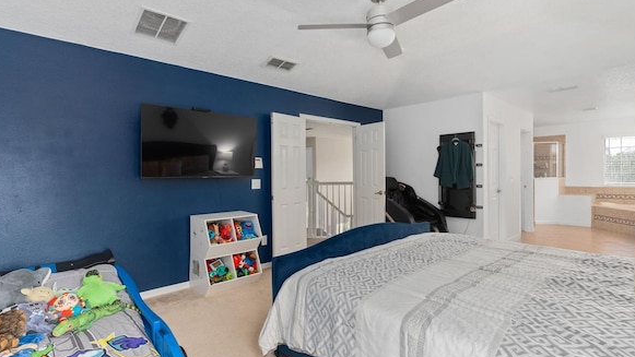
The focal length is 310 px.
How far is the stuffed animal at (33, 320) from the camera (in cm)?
152.5
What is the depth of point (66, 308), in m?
1.63
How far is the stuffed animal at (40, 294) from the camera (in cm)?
172.1
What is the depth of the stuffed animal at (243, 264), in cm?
347.4
